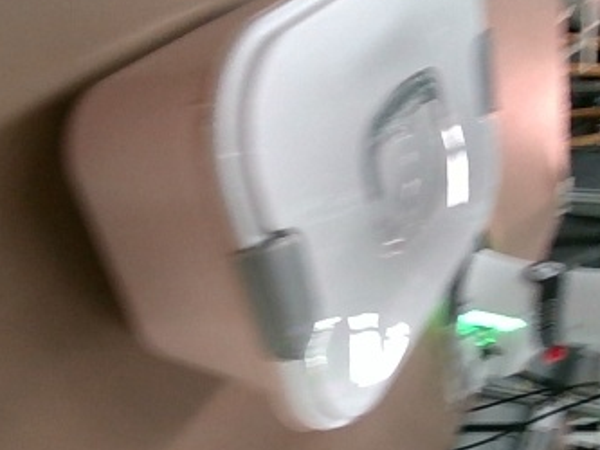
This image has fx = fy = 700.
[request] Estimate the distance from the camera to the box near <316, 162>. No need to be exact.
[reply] 362 millimetres
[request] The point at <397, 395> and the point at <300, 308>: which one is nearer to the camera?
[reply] the point at <300, 308>
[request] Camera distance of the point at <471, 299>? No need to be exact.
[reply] 1001 millimetres
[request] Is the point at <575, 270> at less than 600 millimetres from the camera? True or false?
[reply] false
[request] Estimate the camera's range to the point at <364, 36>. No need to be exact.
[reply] 399 millimetres
